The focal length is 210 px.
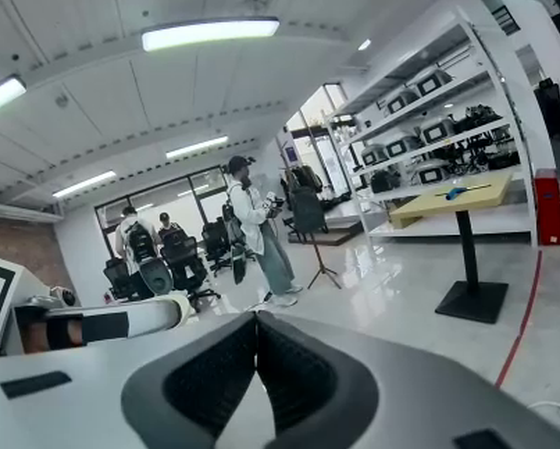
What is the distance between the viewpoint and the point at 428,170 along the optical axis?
1974 mm

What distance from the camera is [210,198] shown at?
16.018ft

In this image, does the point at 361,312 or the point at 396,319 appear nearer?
the point at 396,319

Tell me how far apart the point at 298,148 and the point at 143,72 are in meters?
5.247

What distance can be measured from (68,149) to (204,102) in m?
2.211

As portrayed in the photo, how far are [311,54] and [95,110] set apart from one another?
308.0cm

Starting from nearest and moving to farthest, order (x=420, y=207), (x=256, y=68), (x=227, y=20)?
(x=420, y=207) → (x=227, y=20) → (x=256, y=68)

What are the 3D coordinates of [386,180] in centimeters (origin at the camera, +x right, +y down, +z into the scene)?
(140.3, -56.3, 258.8)

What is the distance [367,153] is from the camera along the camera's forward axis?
8.565 feet

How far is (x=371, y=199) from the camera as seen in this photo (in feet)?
8.653

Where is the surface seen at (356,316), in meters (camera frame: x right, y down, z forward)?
(0.620, 0.738, 1.607)

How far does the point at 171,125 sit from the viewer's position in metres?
3.021

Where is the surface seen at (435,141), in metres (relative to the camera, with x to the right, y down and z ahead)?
(1.560, -0.797, 1.771)

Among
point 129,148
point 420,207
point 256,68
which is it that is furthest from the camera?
point 129,148

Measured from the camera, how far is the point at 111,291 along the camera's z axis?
3.489 metres

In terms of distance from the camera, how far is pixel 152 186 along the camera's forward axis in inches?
170.44

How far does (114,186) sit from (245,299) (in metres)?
3.964

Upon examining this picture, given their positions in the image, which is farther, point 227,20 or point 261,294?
point 261,294

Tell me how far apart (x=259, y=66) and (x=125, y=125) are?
211.7 centimetres

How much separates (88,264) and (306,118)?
7.535 metres

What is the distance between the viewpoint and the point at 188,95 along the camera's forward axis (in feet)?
8.064

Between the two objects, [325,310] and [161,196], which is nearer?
[325,310]

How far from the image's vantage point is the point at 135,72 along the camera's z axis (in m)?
1.606
